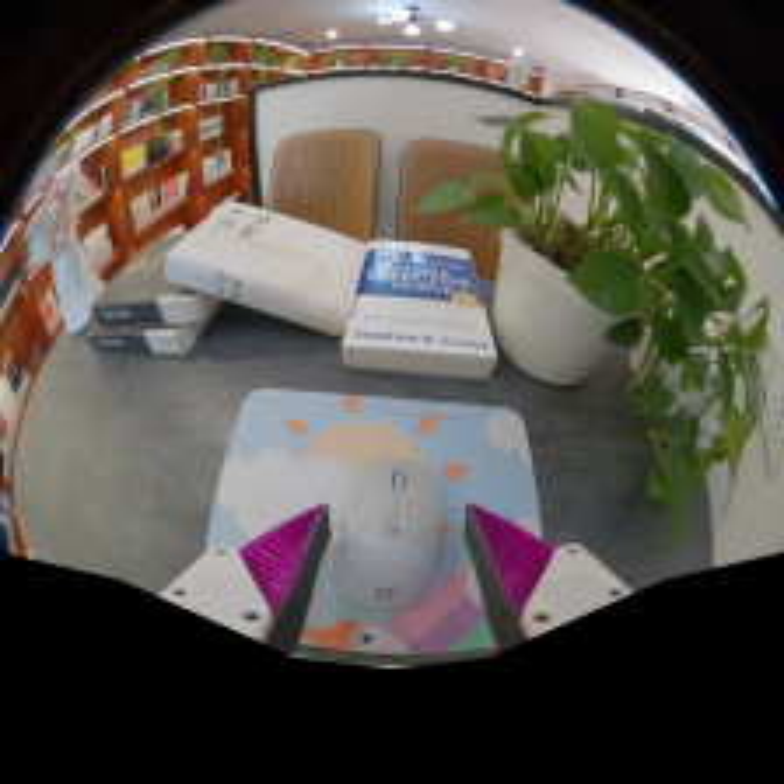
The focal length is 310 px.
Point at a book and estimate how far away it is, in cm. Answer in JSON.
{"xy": [418, 309], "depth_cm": 30.0}
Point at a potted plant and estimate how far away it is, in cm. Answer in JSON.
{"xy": [631, 278], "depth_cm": 11.7}
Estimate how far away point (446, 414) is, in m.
0.261
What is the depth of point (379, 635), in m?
0.153
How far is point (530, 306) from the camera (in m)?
0.236
